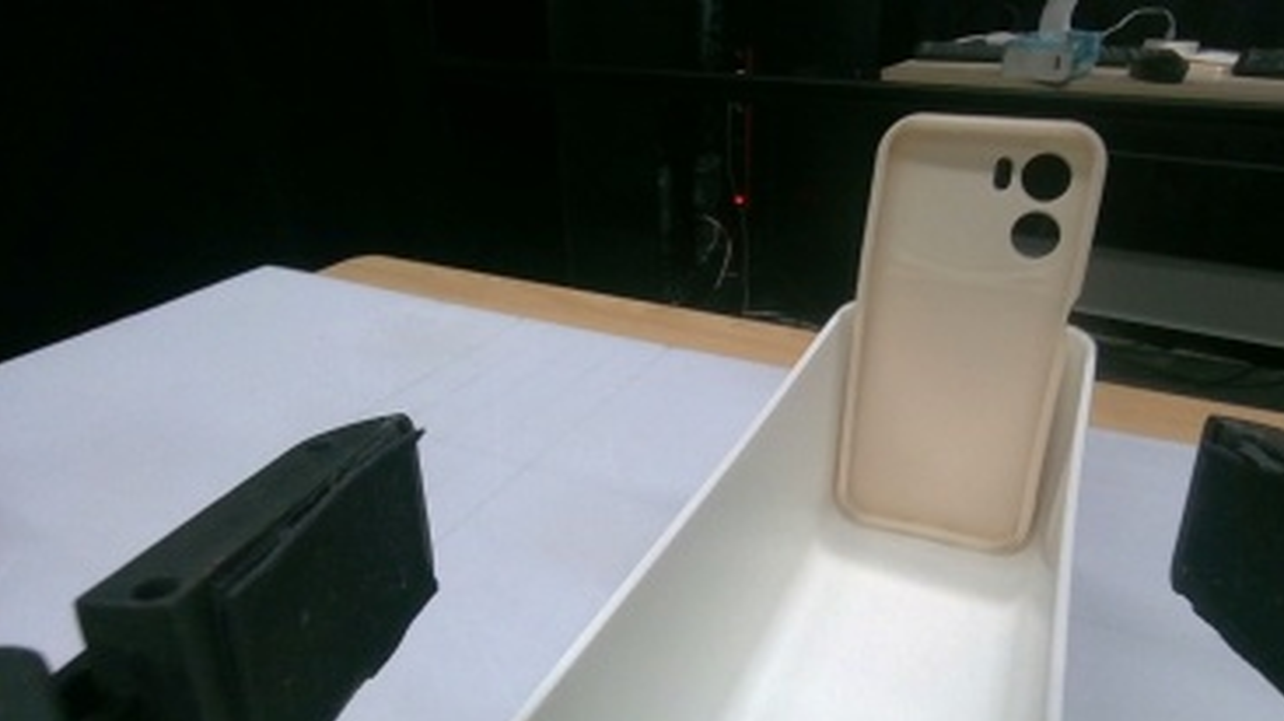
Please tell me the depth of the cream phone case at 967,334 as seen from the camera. 30.7 cm
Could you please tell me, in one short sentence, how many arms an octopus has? An octopus has eight arms.
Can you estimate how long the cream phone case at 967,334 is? 17.2 cm
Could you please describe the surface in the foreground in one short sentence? It is a wooden table mostly covered with a plain, pale white sheet.
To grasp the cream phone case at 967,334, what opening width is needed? 8.3 cm
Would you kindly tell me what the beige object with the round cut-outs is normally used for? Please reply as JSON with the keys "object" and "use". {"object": "phone case", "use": "protecting a mobile phone from knocks and scratches"}
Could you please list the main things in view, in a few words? Phone case, white bin, table, black gripper fingers
